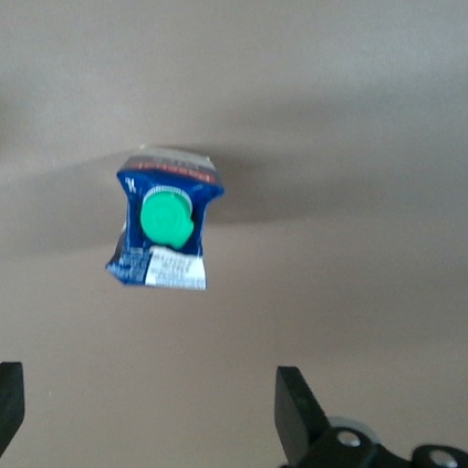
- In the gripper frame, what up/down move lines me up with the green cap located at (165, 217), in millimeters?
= 60 up
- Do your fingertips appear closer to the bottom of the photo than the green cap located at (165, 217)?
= yes
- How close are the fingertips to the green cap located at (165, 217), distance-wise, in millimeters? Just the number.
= 120
